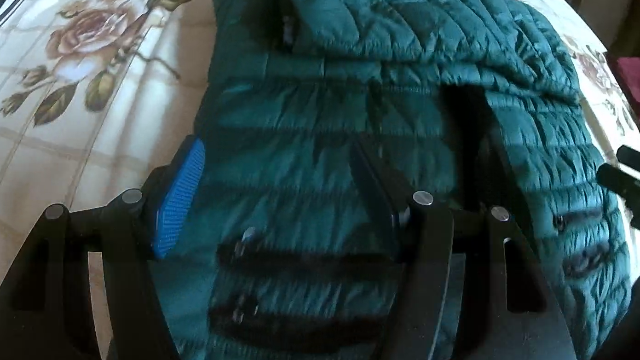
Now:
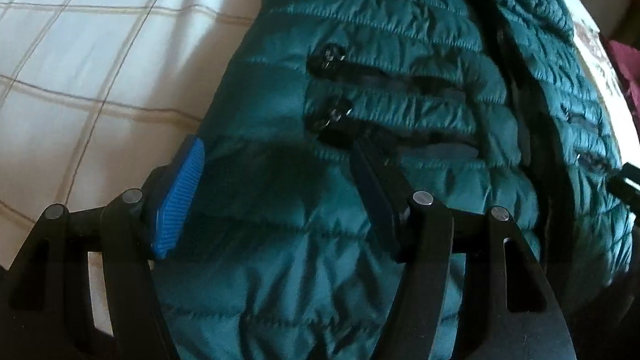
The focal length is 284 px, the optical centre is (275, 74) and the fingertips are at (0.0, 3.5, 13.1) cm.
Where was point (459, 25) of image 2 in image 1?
[425, 159]
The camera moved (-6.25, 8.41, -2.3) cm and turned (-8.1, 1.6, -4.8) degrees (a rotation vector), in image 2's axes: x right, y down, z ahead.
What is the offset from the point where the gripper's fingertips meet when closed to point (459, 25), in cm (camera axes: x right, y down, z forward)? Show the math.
In image 1: (425, 159)
Lens distortion: too large to triangulate
Depth ≈ 20.0 cm
Right of the camera ≈ 15.6 cm
Down from the camera ≈ -4.1 cm
From the fingertips = (right, down, depth) − fingertips = (15.6, -4.1, 20.0) − (0.0, 3.5, 13.1) = (15.6, -7.6, 6.9) cm
Is that point where the fingertips would close? no
